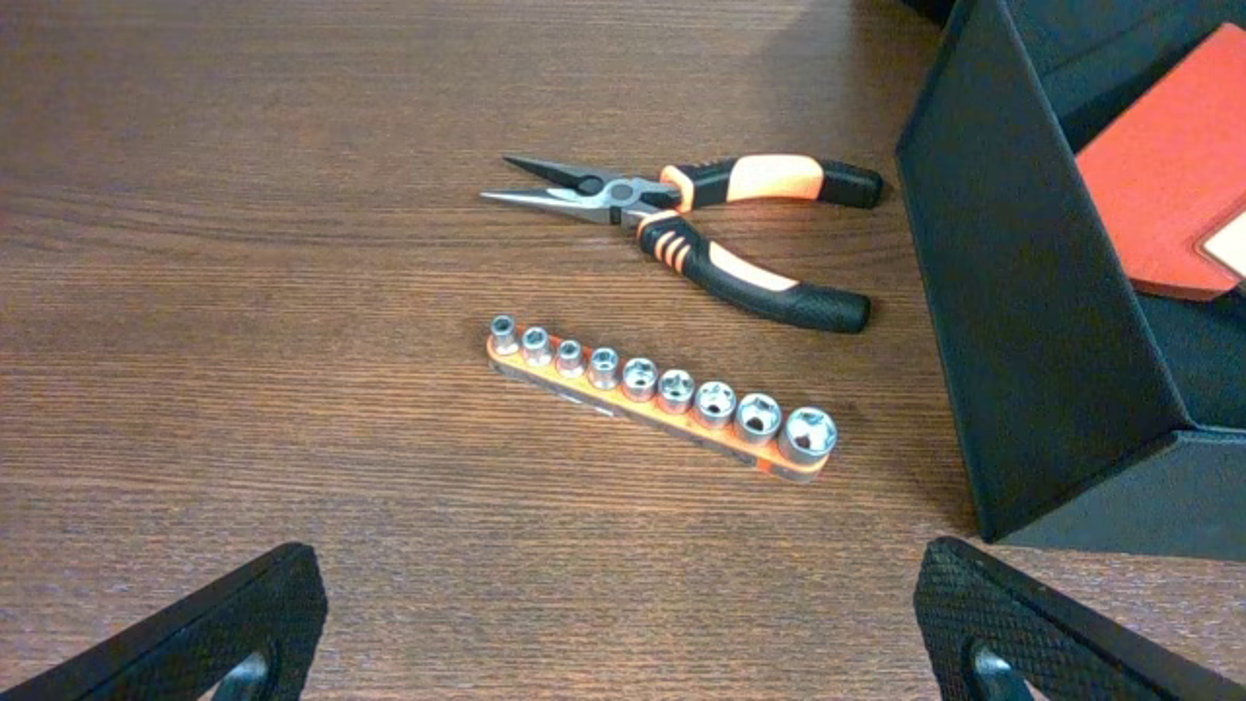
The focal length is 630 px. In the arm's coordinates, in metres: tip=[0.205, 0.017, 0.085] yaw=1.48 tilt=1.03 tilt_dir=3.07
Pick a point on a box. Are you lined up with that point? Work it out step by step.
Box: pixel (1097, 370)
Going straight down, the gripper lands at: (626, 663)
Gap right in the image ≈ 0.107 m
Gap up in the image ≈ 0.051 m
Image right, in the arm's axes = (cos(yaw), sin(yaw)) = (cos(1.48), sin(1.48)) = (0.091, 0.996)
Image up, in the arm's axes = (-sin(yaw), cos(yaw)) = (-0.996, 0.091)
Move = gap right × image right + gap up × image up = 0.107 × (0.091, 0.996) + 0.051 × (-0.996, 0.091) = (-0.041, 0.111) m
Goal = tip + move = (0.205, 0.017) + (-0.041, 0.111) = (0.164, 0.128) m
Length of the move = √((-0.041)² + 0.111²) = 0.118 m
Lined up (within 0.02 m)? 0.118 ≥ 0.02, so no
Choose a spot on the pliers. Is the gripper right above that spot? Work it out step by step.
Pliers: pixel (608, 197)
Going straight down, the gripper lands at: (626, 663)
Gap right in the image ≈ -0.009 m
Gap up in the image ≈ 0.172 m
Image right, in the arm's axes = (cos(yaw), sin(yaw)) = (cos(1.48), sin(1.48)) = (0.091, 0.996)
Image up, in the arm's axes = (-sin(yaw), cos(yaw)) = (-0.996, 0.091)
Move = gap right × image right + gap up × image up = -0.009 × (0.091, 0.996) + 0.172 × (-0.996, 0.091) = (-0.172, 0.007) m
Goal = tip + move = (0.205, 0.017) + (-0.172, 0.007) = (0.033, 0.024) m
Length of the move = √((-0.172)² + 0.007²) = 0.172 m
Lined up (within 0.02 m)? 0.172 ≥ 0.02, so no
